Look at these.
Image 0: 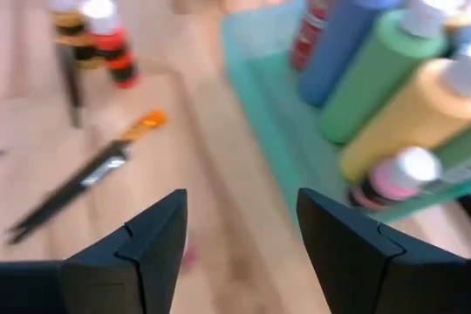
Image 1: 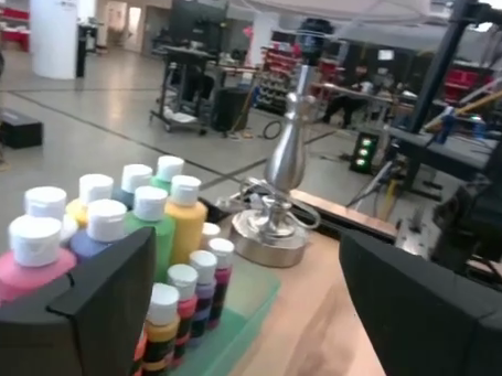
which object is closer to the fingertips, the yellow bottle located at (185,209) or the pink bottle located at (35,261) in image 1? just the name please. pink bottle
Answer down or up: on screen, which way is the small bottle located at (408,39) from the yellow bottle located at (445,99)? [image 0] up
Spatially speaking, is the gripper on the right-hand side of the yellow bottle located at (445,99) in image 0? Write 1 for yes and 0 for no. 0
